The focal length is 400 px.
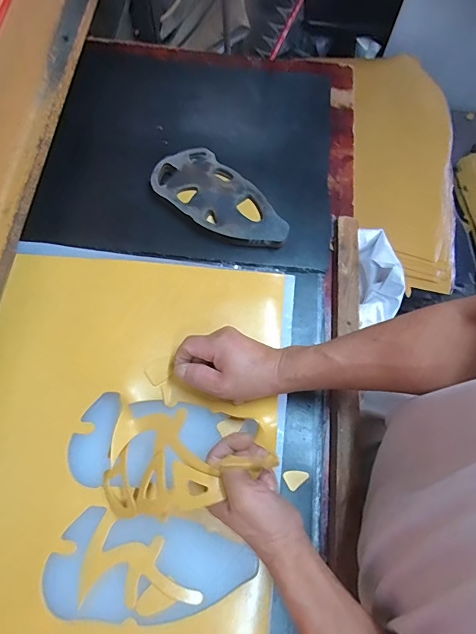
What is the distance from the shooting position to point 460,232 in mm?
1350

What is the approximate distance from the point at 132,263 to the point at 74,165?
0.625ft

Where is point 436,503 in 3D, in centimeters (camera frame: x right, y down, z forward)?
(15.1, 14.2, 30.2)

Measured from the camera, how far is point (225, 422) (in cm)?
49.0

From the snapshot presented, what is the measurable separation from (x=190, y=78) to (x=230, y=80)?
75mm

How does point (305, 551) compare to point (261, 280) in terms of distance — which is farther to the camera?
point (261, 280)

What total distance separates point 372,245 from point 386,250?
0.04 metres

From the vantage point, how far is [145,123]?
0.69 m

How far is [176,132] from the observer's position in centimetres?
68.9

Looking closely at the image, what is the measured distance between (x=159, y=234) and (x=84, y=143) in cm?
19.5

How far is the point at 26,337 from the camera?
0.53m

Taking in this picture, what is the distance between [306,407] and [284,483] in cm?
10.1

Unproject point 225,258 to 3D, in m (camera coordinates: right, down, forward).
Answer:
(-0.018, -0.088, 0.600)

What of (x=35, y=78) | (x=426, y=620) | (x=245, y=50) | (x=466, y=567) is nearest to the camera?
(x=466, y=567)

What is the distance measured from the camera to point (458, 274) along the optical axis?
1298 millimetres

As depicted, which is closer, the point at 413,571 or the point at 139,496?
the point at 413,571

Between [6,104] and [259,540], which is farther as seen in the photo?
[6,104]

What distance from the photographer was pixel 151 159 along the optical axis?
660 millimetres

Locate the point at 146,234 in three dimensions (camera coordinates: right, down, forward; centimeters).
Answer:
(-14.0, -12.6, 60.5)

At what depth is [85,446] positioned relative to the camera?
1.532ft

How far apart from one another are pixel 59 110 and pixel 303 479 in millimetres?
631

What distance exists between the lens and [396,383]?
38.9 cm

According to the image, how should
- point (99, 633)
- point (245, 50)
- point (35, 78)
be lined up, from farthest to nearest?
point (245, 50) > point (35, 78) > point (99, 633)
